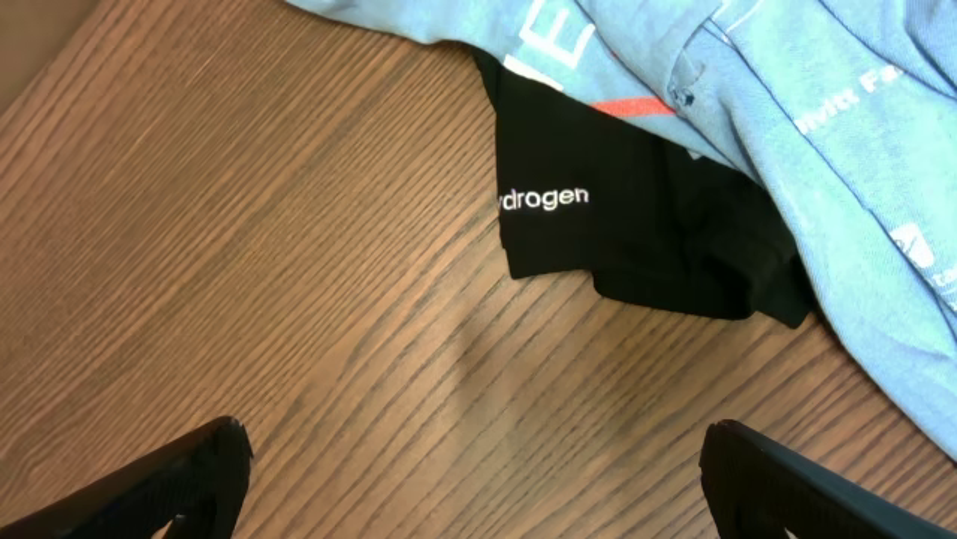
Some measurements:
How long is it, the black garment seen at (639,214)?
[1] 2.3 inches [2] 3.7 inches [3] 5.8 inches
[3] 5.8 inches
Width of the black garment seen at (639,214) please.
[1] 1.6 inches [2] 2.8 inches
[2] 2.8 inches
